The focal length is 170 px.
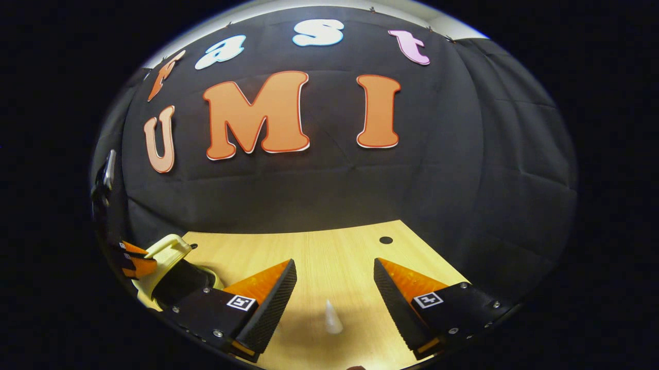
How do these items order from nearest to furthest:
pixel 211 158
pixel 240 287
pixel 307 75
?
pixel 240 287
pixel 307 75
pixel 211 158

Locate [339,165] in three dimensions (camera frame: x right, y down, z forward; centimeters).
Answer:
(3.2, -9.5, 55.4)

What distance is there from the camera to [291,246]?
1.908ft

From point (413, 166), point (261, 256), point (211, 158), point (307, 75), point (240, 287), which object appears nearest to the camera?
point (240, 287)

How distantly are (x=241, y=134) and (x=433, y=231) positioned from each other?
933 millimetres

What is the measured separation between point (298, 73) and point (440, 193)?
777 millimetres

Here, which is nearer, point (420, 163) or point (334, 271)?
point (334, 271)

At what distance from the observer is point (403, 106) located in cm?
49.3

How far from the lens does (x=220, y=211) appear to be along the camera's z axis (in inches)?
22.21

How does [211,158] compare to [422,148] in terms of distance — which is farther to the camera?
[422,148]

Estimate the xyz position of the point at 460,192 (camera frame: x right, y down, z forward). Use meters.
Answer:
(0.559, 0.013, 0.547)

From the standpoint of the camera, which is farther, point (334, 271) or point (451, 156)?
point (451, 156)

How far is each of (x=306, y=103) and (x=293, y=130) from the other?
0.107 metres

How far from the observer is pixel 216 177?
1.628 ft

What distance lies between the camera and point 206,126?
15.86 inches

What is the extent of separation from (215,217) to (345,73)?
798 mm

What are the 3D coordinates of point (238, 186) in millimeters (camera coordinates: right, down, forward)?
(-329, -12, 529)

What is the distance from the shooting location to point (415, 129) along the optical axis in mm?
541

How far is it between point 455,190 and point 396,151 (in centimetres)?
33.8

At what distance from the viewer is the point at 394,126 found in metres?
0.523

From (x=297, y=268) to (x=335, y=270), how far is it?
122 mm

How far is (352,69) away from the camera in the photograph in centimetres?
41.2

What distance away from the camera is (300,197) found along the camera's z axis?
23.13 inches
